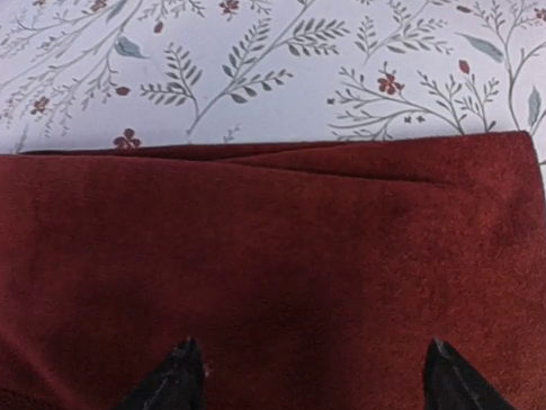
### Tell me whether the jaws would still fall short of the dark red towel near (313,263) once pushed 4 centimetres along their axis.
Yes

